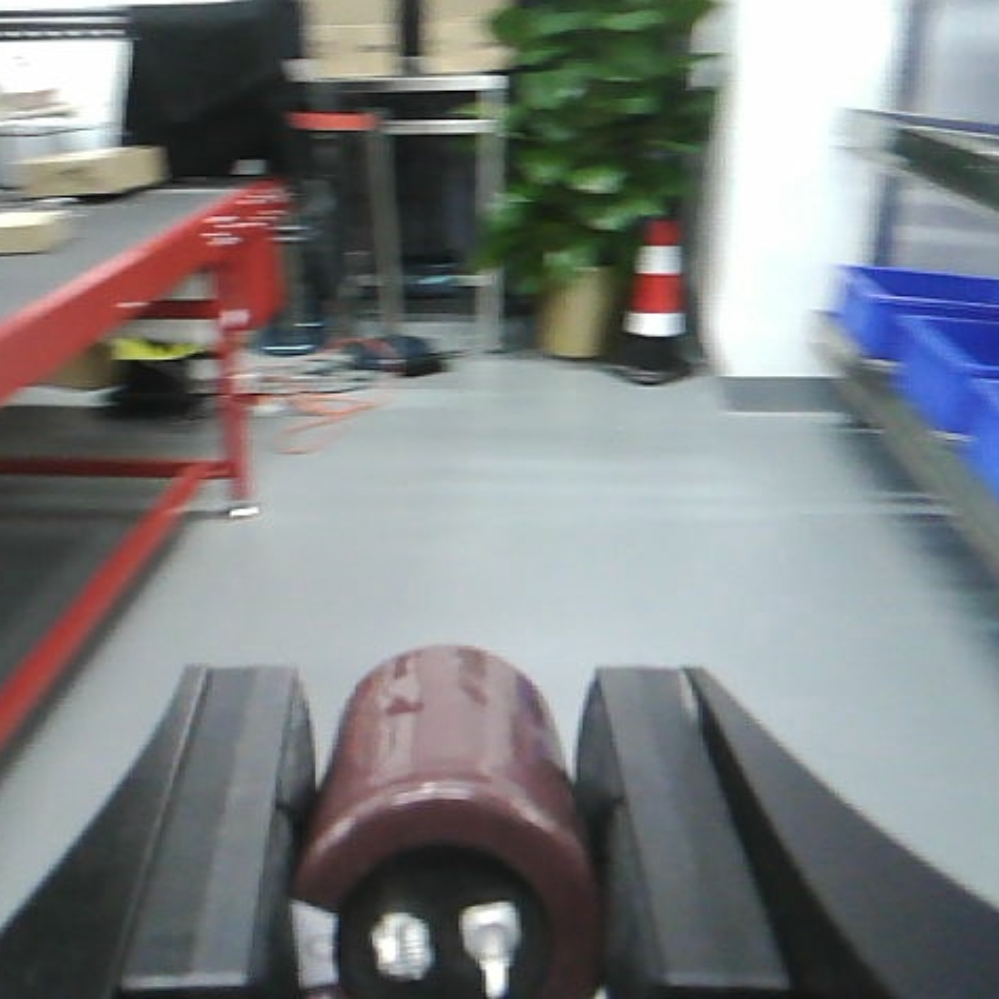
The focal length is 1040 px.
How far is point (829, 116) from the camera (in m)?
3.063
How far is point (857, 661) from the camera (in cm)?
201.1
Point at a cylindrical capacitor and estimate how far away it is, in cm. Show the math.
Pixel: (442, 802)
Edge pixels: (310, 822), (581, 822)
Size in pixels = 581 - 310 = 271 px
Real size ~ 2.2 cm
Depth = focal length * real size / size in pixels = 1040 * 2.2 / 271 = 8.4 cm
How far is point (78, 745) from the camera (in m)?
1.781
